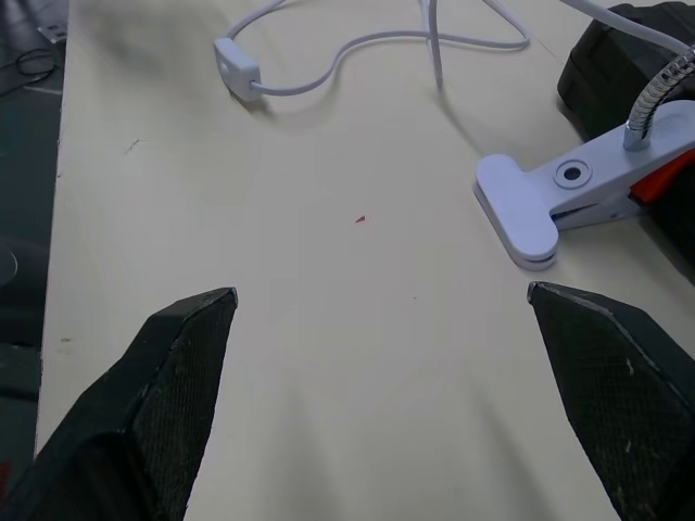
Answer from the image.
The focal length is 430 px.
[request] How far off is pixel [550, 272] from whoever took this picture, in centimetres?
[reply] 22.6 cm
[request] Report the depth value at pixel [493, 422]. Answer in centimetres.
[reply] 18.1 cm
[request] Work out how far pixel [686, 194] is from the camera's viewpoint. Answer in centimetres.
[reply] 21.1 cm
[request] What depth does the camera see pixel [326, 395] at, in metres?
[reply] 0.186 m
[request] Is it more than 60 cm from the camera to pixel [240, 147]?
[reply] nope
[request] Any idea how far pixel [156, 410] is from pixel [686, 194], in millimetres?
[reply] 255 mm
